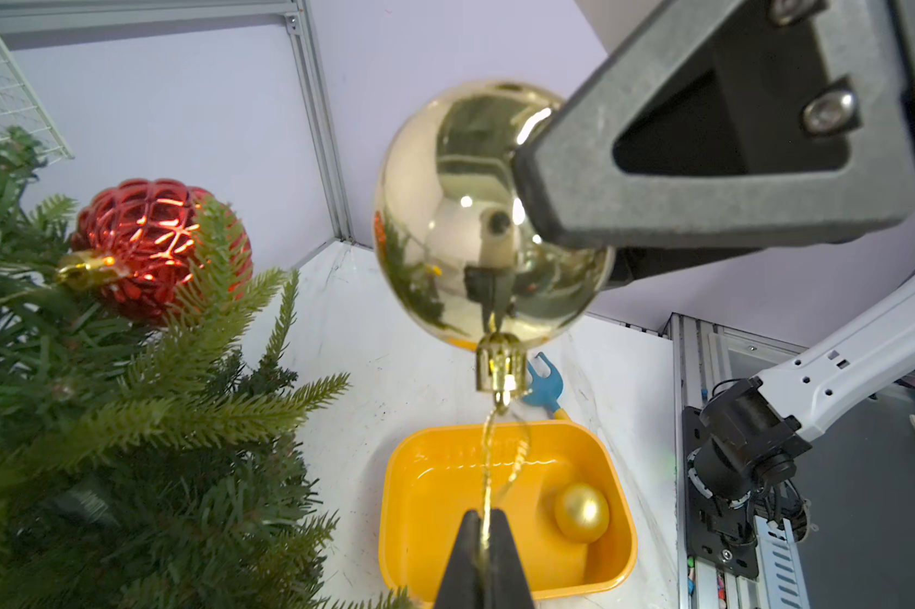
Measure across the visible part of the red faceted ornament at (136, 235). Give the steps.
Actual size ≈ 4.8 cm
Endpoints: (120, 313), (148, 180)
Apparent size = √((148 - 120)² + (313 - 180)²) = 136 px
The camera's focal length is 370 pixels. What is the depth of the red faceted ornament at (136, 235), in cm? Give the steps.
Depth = focal length · actual size / apparent size = 370 · 4.8 / 136 = 13.1 cm
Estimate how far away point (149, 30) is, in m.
0.44
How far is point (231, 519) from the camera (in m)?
0.16
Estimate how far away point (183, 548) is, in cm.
15.7
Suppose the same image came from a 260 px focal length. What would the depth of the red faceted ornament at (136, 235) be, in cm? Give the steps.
Depth = focal length · actual size / apparent size = 260 · 4.8 / 136 = 9.2 cm
